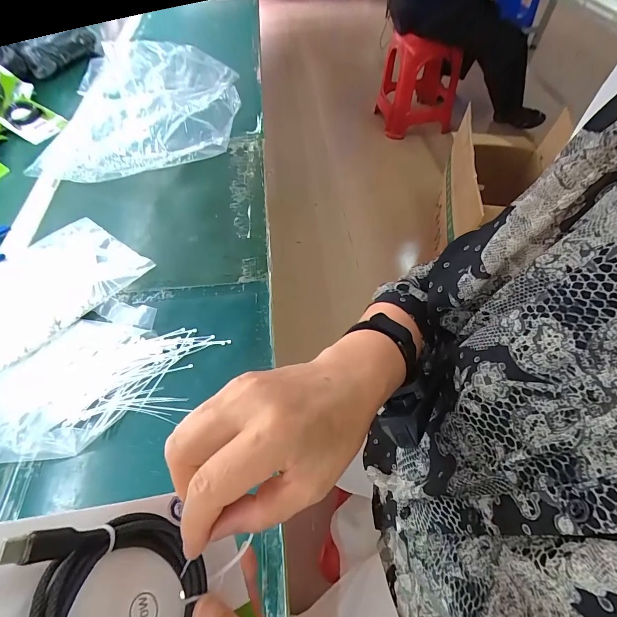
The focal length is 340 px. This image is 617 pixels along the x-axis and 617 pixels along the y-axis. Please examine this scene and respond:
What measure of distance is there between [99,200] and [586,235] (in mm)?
737

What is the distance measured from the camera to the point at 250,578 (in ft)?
0.68

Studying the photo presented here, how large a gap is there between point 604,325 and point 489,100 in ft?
8.34

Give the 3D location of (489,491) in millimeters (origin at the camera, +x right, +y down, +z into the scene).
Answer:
(128, 130, 239)

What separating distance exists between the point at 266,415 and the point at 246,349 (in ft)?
0.96

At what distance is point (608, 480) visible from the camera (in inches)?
6.74

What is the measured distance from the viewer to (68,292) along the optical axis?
1.602 feet

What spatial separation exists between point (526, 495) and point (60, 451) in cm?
44.7

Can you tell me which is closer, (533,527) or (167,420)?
(533,527)

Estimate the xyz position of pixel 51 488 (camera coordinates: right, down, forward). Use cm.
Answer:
(-27.8, 19.4, 36.5)

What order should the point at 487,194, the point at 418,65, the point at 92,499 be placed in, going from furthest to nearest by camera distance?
1. the point at 418,65
2. the point at 487,194
3. the point at 92,499

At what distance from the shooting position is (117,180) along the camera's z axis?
2.075 feet

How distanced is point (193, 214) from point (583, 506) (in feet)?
1.98

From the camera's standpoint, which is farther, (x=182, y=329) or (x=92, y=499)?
(x=182, y=329)

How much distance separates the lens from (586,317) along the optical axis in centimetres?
18.5

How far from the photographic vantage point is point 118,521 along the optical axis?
0.549 feet

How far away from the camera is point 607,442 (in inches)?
6.84

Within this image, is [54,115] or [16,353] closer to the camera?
[16,353]

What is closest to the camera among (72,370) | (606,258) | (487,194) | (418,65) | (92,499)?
(606,258)

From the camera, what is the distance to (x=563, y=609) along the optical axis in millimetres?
180

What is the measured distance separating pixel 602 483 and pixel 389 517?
0.884ft

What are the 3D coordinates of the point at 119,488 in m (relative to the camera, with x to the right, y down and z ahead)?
(-0.202, 0.193, 0.363)

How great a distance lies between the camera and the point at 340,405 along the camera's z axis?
19.1 cm
